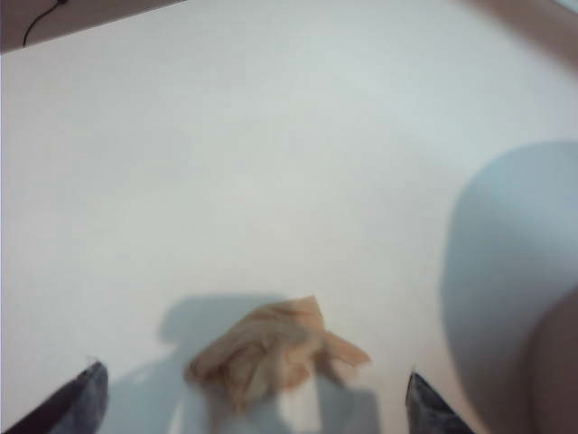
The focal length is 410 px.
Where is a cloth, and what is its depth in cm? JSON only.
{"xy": [282, 343], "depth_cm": 22.3}
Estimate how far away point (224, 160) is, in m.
0.356
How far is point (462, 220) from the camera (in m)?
0.329
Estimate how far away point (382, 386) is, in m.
0.255
